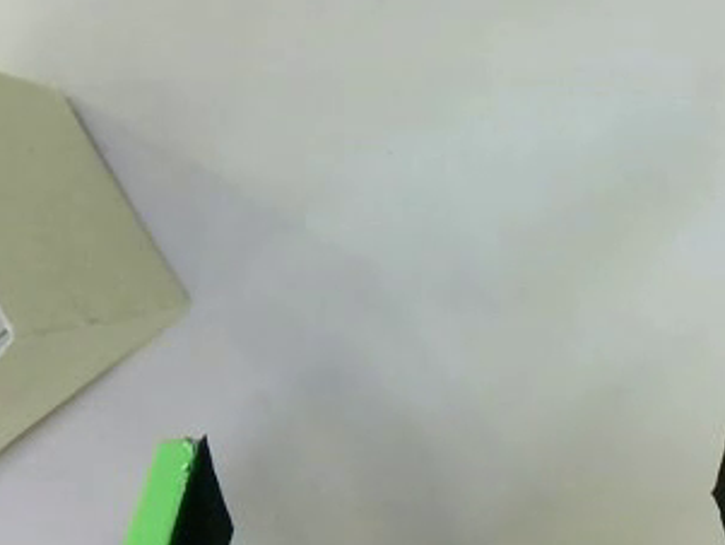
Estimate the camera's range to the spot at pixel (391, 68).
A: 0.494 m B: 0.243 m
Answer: B
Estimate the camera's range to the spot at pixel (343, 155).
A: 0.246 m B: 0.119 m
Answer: A
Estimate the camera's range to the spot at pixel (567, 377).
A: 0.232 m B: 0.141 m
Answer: A
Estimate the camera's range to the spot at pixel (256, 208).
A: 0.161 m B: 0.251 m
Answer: B
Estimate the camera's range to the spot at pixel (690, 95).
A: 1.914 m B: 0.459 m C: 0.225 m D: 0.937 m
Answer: C
